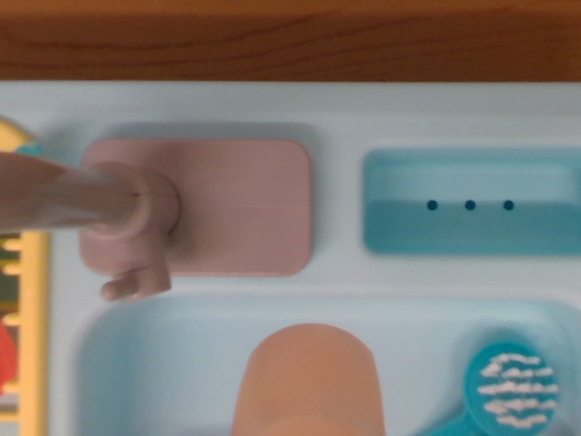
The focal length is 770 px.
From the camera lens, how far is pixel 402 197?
0.332 m

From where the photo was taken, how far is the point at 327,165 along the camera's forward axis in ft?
0.959

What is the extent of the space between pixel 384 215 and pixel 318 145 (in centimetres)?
5.7

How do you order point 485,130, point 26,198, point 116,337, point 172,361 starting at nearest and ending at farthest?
point 26,198, point 485,130, point 116,337, point 172,361

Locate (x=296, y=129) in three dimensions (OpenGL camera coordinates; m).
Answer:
(0.002, 0.034, -0.293)

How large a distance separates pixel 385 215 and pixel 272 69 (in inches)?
4.30

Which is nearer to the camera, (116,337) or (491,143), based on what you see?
(491,143)

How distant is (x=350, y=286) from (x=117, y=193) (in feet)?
0.337

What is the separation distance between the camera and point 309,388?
0.468 ft

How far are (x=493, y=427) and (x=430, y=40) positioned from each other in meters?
0.189

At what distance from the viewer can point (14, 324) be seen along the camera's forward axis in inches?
11.54

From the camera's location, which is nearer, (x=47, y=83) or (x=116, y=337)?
(x=47, y=83)

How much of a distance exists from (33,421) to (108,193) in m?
0.118

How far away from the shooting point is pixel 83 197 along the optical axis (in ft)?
0.658

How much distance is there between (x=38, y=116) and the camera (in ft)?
0.976

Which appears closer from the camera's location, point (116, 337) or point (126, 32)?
point (116, 337)

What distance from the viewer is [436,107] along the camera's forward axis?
292mm

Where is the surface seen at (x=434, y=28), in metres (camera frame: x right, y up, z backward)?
(0.073, 0.096, -0.389)

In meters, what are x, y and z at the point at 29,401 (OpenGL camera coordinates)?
(-0.096, -0.067, -0.292)

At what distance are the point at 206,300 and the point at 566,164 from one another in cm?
16.6

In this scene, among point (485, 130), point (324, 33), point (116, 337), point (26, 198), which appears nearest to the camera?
point (26, 198)

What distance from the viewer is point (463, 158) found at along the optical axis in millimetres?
314

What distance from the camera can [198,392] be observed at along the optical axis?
13.92 inches
